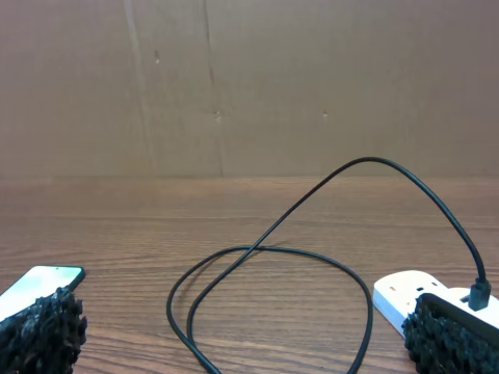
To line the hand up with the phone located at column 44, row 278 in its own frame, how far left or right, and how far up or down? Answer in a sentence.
The alignment correction needed for the phone located at column 44, row 278 in the gripper's frame is 10in to the left and 8in down.
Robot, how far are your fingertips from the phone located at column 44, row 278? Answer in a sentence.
The phone located at column 44, row 278 lies roughly 16in from the fingertips.
